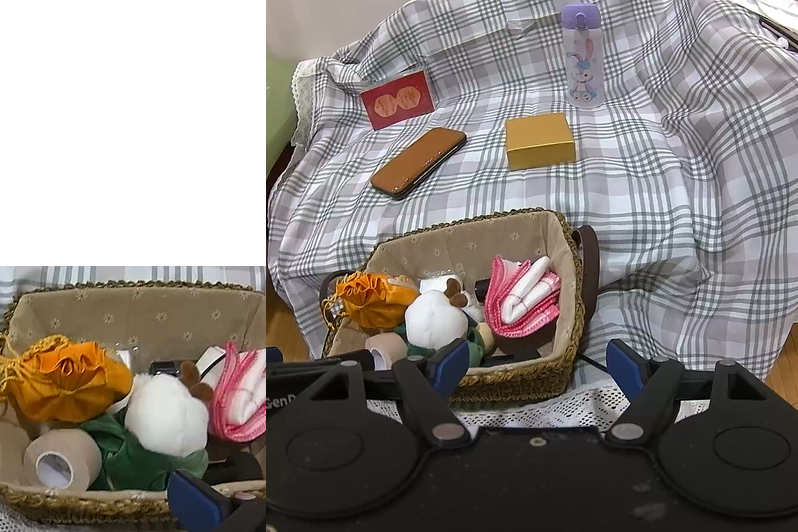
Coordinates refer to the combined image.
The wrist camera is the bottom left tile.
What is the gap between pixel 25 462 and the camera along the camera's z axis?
23.5 cm

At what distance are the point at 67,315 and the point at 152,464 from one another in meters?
0.150

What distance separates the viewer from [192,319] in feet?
1.056

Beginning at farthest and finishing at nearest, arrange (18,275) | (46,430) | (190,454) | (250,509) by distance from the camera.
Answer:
(18,275) > (46,430) > (190,454) > (250,509)

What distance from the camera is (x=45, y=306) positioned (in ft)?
0.970

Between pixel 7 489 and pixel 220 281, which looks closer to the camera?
pixel 7 489

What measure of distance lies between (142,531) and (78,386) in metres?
0.112

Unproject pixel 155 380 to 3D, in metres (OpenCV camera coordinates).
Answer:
(0.014, -0.011, 0.233)

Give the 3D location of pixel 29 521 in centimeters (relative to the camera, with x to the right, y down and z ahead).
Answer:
(-6.6, 8.1, 23.2)

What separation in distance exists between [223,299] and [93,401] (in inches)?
6.25

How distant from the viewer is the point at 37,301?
291 millimetres

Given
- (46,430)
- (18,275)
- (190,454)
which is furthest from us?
(18,275)

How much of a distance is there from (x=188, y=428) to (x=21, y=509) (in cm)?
10.7

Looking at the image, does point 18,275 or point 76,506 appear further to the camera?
point 18,275

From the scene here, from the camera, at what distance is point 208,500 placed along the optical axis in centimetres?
10.9

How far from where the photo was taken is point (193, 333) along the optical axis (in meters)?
0.331

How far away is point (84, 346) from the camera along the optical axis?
209 mm

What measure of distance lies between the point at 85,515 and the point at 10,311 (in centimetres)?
17.1

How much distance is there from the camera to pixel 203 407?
0.234 meters

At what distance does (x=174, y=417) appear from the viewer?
219mm

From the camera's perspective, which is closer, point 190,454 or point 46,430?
point 190,454

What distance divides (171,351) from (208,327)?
4.0 centimetres

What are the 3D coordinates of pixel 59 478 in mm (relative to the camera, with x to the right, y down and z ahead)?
(-47, 52, 238)
